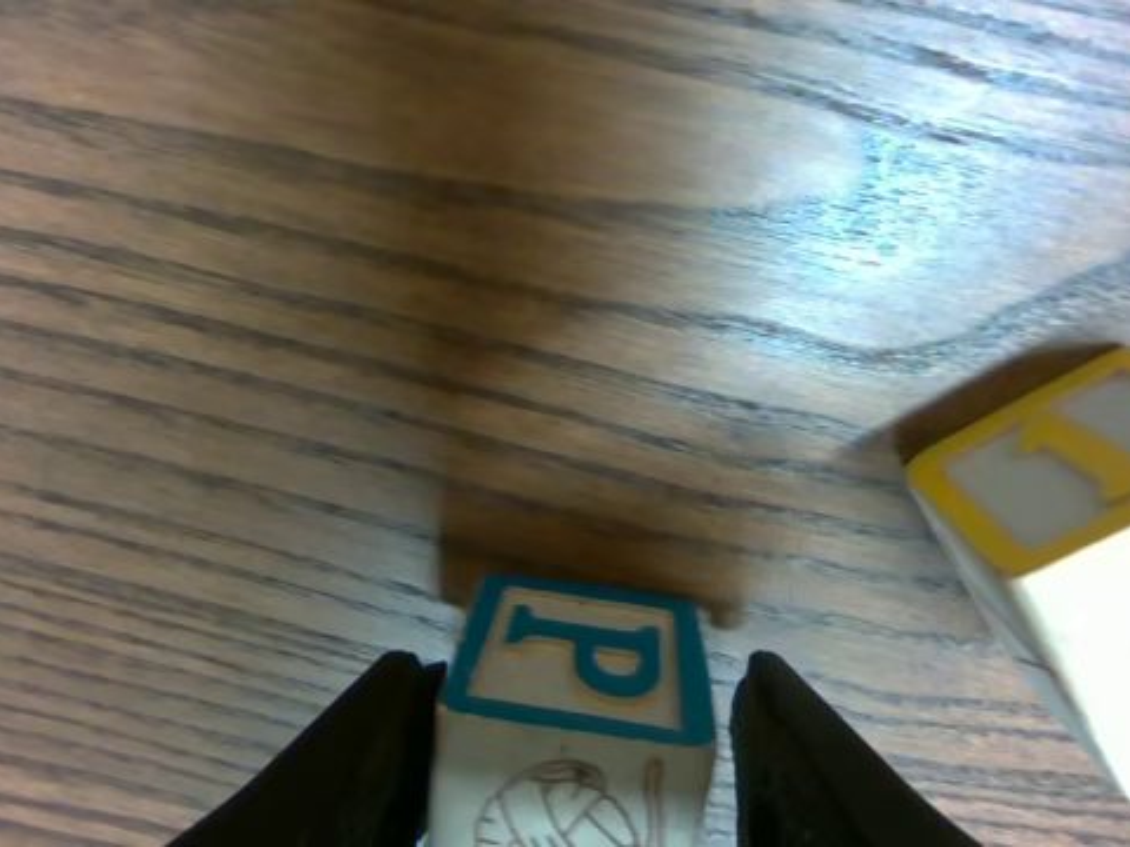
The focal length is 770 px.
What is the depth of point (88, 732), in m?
0.12
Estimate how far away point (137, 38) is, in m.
0.09
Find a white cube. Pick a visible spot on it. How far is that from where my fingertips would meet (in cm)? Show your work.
Where the fingertips would meet: pixel (556, 695), depth ≈ 9.5 cm
White cube: pixel (573, 718), depth ≈ 7.9 cm
Forward = object depth - fingertip depth = 7.9 - 9.5 = -1.6 cm
Right of the fingertips ≈ 0.2 cm
Down from the fingertips ≈ -0.3 cm
Distance = sqrt(forward^2 + right^2 + down^2) = sqrt((-1.6)^2 + 0.2^2 + (-0.3)^2) = 1.6 cm
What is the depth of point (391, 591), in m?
0.11
